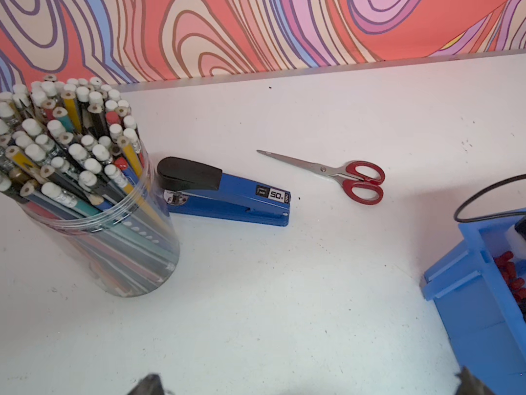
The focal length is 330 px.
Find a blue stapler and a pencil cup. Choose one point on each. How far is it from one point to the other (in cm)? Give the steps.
Blue stapler: pixel (201, 190), depth ≈ 35.4 cm
Pencil cup: pixel (123, 243), depth ≈ 25.6 cm
Difference across the image ≈ 5.3 cm
Depth difference = 35.4 - 25.6 = 9.8 cm
Straight-line distance = sqrt(difference across the image^2 + depth difference^2) = sqrt(5.3^2 + 9.8^2) = 11.1 cm
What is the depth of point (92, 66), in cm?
44.9
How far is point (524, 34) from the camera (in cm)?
70.8
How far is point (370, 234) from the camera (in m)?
0.419
